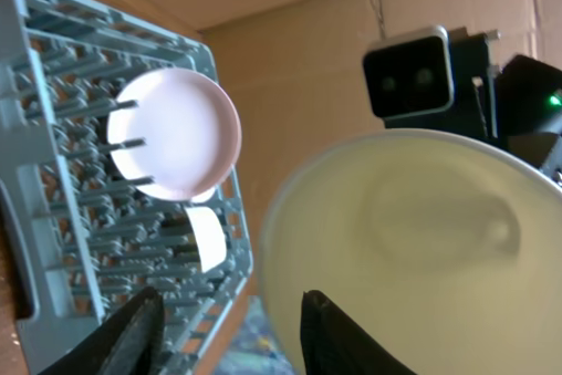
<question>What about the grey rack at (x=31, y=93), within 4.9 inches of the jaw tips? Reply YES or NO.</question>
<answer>NO</answer>
